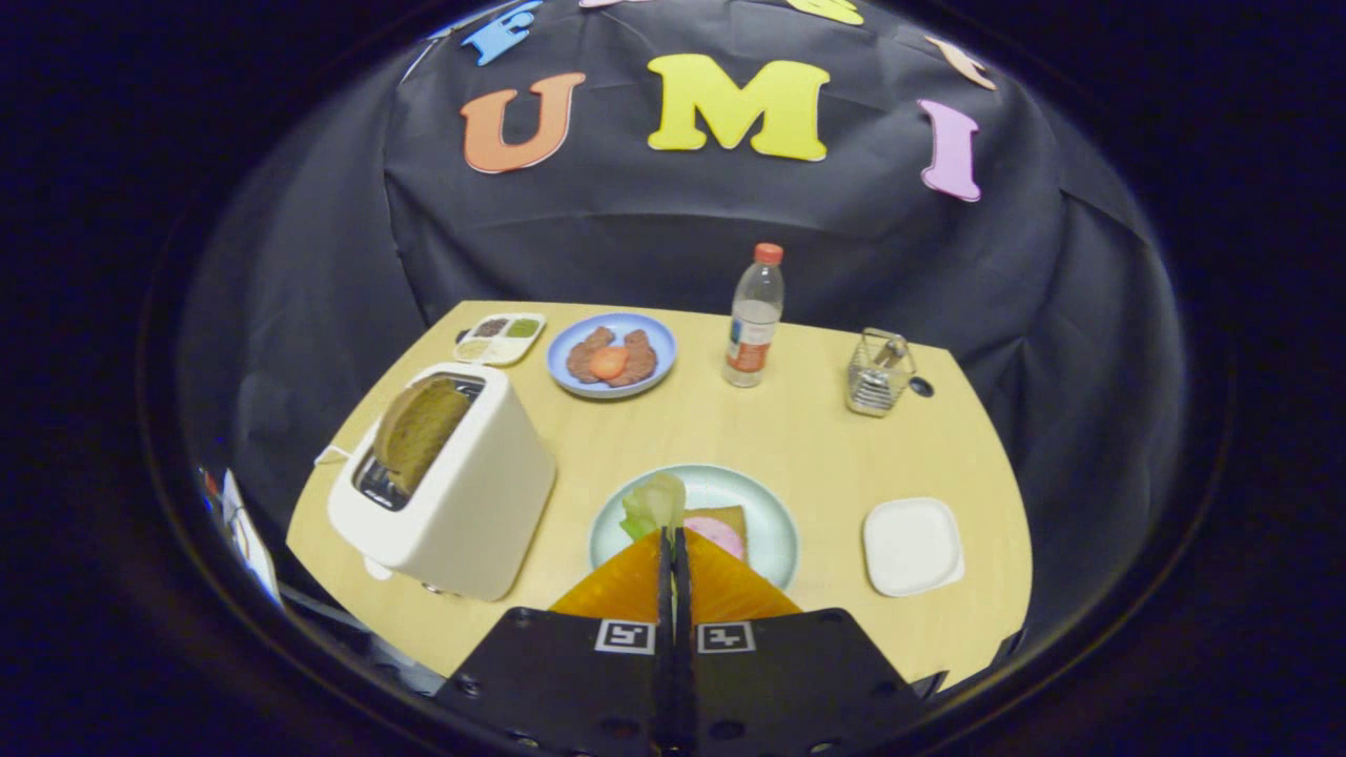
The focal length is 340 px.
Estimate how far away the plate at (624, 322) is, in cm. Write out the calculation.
True size ≈ 20.5 cm
Opposite edges: (548, 366), (676, 345)
Apparent size = √((676 - 548)² + (366 - 345)²) = 130 px
Distance = focal length × true size / apparent size = 340 × 20.5 / 130 = 53.6 cm
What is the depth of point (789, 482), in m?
0.38
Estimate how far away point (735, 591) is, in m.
0.09
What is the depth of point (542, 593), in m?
0.26
